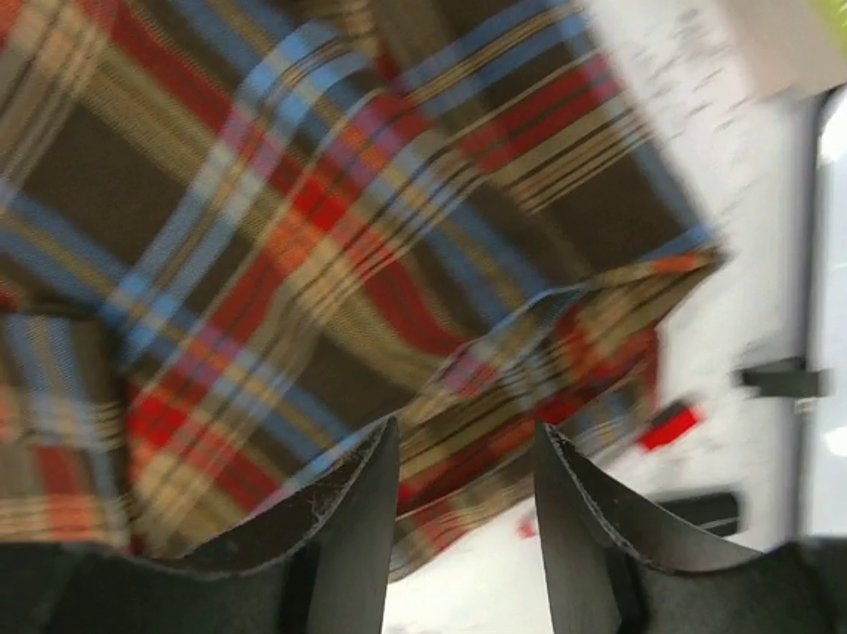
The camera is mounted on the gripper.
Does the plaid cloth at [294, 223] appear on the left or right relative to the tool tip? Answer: Left
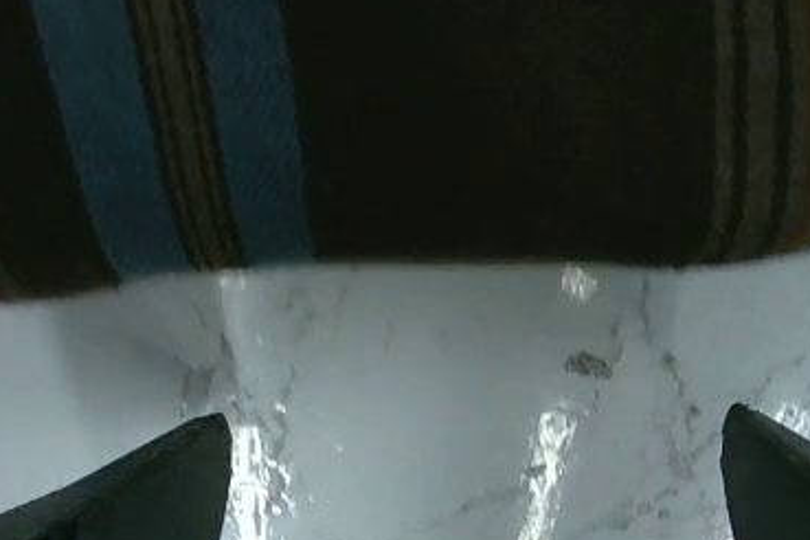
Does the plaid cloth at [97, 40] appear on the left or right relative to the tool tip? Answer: Left
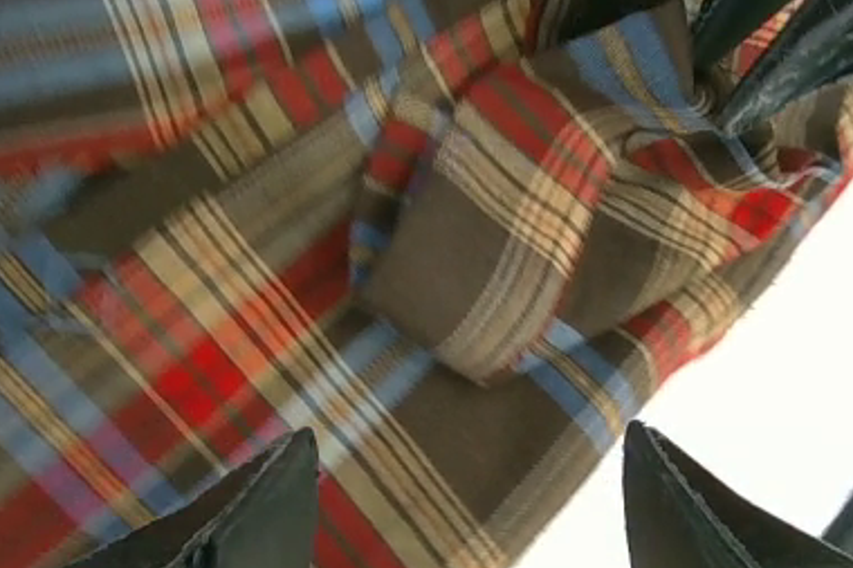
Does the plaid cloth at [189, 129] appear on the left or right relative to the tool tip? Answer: Left
